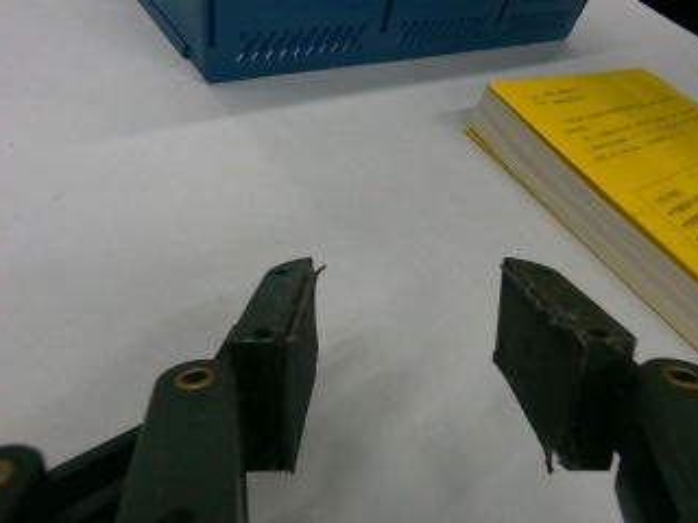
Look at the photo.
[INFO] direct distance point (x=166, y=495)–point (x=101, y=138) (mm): 145
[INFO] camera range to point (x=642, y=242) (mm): 158
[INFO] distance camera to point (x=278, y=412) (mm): 72
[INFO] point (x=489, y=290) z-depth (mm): 153
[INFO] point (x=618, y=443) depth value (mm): 66
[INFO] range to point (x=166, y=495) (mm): 49
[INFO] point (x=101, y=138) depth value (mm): 161
